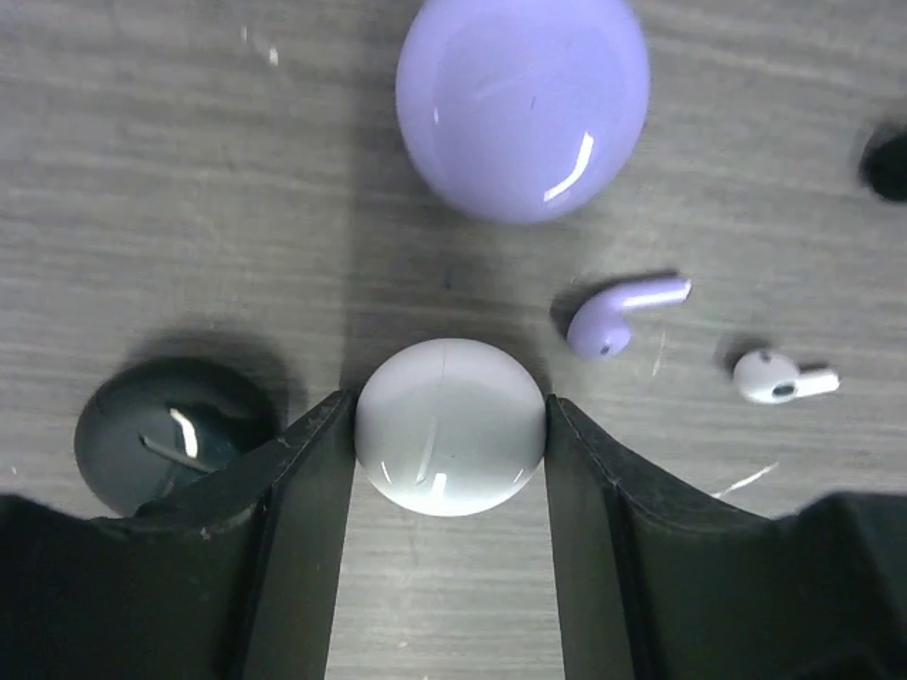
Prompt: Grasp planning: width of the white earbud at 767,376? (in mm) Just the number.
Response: 11

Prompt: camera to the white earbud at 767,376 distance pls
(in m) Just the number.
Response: 0.143

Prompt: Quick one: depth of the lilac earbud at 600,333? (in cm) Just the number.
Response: 13.3

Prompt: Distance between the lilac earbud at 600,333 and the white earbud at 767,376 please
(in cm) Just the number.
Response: 4.9

